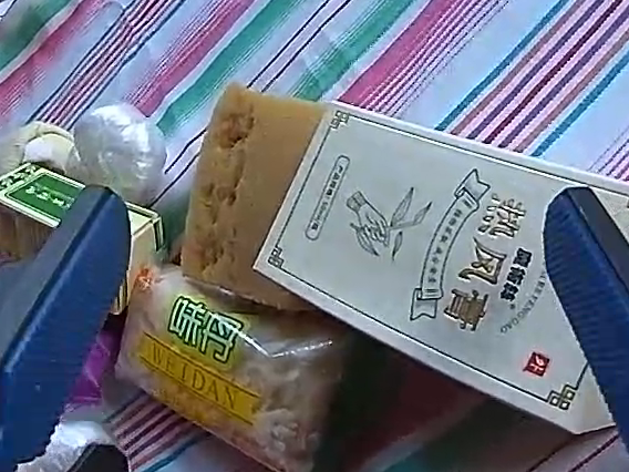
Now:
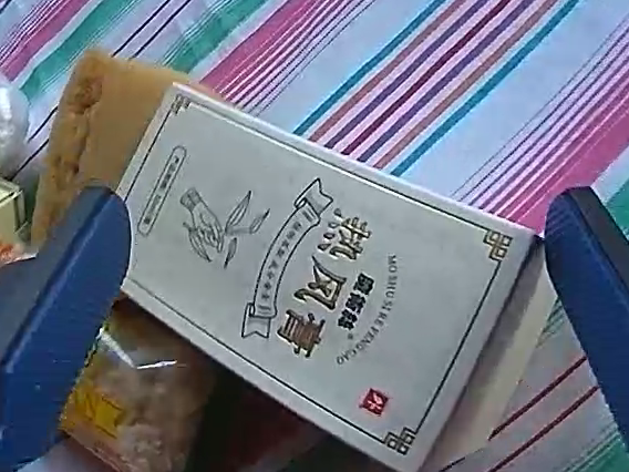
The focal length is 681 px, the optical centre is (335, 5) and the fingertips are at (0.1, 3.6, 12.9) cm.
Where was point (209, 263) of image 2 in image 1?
[377, 257]
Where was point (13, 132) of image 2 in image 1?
[152, 164]
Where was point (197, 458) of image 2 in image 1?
[330, 436]
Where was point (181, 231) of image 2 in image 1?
[348, 231]
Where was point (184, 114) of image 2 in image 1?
[344, 128]
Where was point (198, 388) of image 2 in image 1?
[330, 369]
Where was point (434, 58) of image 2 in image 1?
[539, 77]
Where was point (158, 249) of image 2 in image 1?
[327, 250]
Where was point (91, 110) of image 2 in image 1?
[243, 142]
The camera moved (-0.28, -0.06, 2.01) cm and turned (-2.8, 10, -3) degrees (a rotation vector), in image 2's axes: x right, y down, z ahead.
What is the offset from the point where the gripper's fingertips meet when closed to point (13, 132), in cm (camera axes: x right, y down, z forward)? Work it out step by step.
In image 1: (152, 164)
Lens distortion: too large to triangulate
Depth ≈ 21.4 cm
Right of the camera ≈ -11.1 cm
Down from the camera ≈ 4.4 cm
From the fingertips = (right, down, depth) - fingertips = (-11.1, 4.4, 21.4) - (0.1, 3.6, 12.9) = (-11.2, 0.8, 8.5) cm
Between the fingers? no
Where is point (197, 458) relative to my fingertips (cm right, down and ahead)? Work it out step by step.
In image 1: (330, 436)
Lens distortion: too large to triangulate
Depth ≈ 15.1 cm
Right of the camera ≈ -3.7 cm
Down from the camera ≈ 12.2 cm
From the fingertips = (right, down, depth) - fingertips = (-3.7, 12.2, 15.1) - (0.1, 3.6, 12.9) = (-3.8, 8.6, 2.2) cm
Between the fingers? no
